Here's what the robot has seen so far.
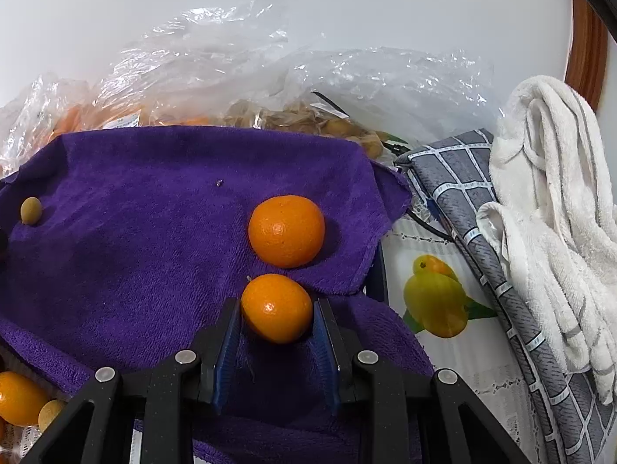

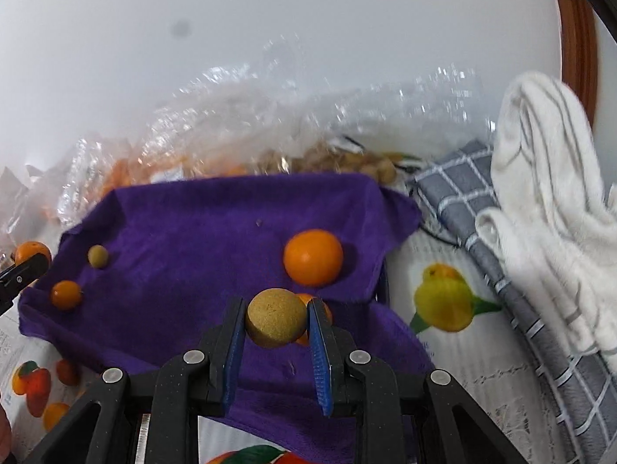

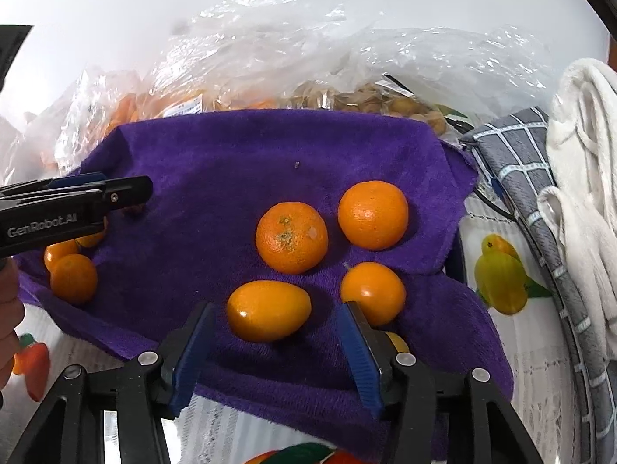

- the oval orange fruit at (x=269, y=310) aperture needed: 41 millimeters.
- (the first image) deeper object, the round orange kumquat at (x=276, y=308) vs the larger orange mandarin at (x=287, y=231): The larger orange mandarin.
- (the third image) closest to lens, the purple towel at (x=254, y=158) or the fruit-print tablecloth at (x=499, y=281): The fruit-print tablecloth.
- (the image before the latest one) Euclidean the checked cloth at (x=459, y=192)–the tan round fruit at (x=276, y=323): 202 millimeters.
